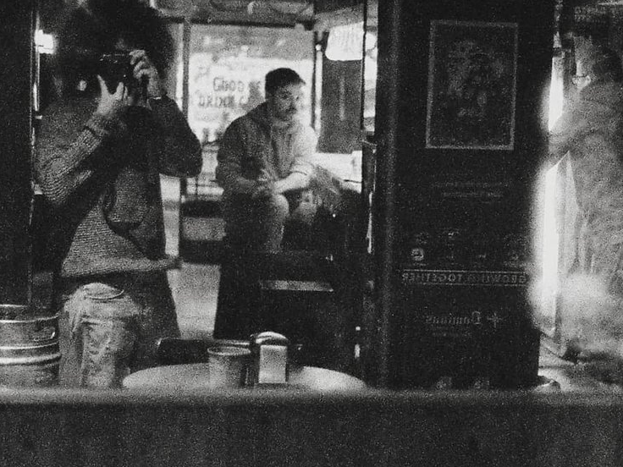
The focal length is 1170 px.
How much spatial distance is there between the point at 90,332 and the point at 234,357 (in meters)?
1.40

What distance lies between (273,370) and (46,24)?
9.00 meters

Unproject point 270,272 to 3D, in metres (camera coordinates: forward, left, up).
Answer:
(7.85, 0.27, -0.26)

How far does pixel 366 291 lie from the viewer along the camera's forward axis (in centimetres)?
560

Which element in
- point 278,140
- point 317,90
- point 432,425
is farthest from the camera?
point 317,90

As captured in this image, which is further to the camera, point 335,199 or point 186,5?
point 186,5

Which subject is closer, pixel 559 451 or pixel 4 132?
pixel 559 451

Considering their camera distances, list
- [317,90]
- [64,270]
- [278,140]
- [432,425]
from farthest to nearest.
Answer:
[317,90], [278,140], [64,270], [432,425]

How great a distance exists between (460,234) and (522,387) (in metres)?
0.78

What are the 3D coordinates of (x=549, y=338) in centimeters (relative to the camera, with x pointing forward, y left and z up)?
(1013, -206, -91)

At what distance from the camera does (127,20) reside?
20.1 ft

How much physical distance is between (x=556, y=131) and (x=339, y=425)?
5.72m

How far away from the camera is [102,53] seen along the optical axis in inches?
238

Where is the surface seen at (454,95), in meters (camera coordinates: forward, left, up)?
(5.31, -0.65, 0.63)

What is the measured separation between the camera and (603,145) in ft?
26.9

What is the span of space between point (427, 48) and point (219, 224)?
10.2 meters

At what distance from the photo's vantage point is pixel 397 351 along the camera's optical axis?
543 centimetres

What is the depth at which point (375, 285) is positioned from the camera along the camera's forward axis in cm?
547

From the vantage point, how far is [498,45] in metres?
5.31

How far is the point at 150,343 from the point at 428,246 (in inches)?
62.0

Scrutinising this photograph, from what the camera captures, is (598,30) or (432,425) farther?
(598,30)

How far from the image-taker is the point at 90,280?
589 centimetres

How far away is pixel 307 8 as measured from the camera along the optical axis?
54.0 feet
